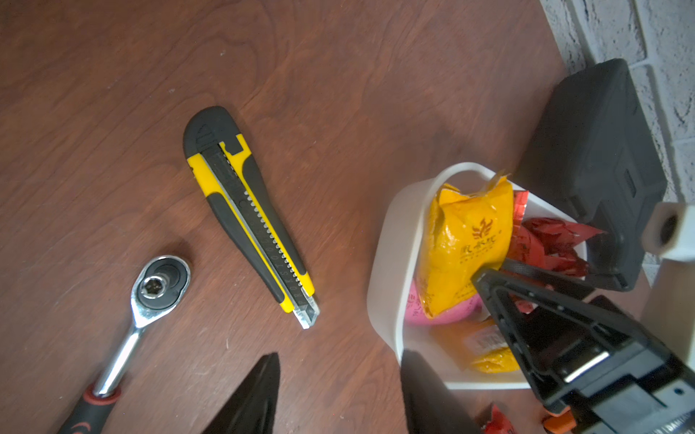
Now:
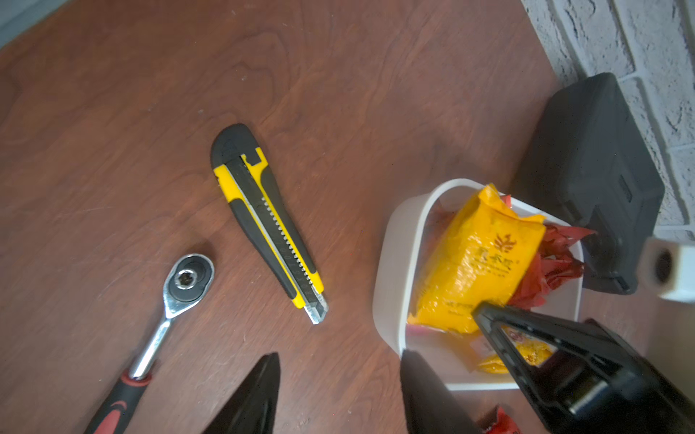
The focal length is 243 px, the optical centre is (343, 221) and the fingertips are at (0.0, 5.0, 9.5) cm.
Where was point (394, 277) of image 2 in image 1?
[391, 274]
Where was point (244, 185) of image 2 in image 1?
[224, 177]
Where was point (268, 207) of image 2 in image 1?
[252, 202]
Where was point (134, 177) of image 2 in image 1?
[93, 167]
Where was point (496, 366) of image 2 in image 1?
[489, 364]
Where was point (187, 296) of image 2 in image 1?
[159, 303]
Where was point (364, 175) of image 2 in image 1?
[359, 166]
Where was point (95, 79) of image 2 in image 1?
[39, 48]
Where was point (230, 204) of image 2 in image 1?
[207, 199]
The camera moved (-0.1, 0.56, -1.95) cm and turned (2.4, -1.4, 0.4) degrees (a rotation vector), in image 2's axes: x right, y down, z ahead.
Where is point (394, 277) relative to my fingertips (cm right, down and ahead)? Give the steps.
In image 1: (391, 274)
Lens distortion: small
With the camera's turn undone = (391, 274) rotated by (-2.4, 1.4, -0.4) degrees = (398, 285)
Disparity in y = 285 − 277 = 8 px, too small to triangulate
Depth ≈ 20.6 cm
Right of the camera ≈ 4.4 cm
Down from the camera ≈ 4.4 cm
From the fingertips = (right, down, depth) − fingertips = (4.4, 4.4, 20.6) − (0.0, 5.0, 9.5) = (4.4, -0.6, 11.1) cm
Would closing now pinch that exact spot? no
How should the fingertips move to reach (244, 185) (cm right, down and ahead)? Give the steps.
In image 1: (224, 177)
Lens distortion: small, but non-square pixels can throw off triangulation
Depth ≈ 18.3 cm
Right of the camera ≈ -7.4 cm
Down from the camera ≈ -2.5 cm
From the fingertips = (right, down, depth) − fingertips = (-7.4, -2.5, 18.3) − (0.0, 5.0, 9.5) = (-7.4, -7.5, 8.8) cm
Would closing now pinch that exact spot? no
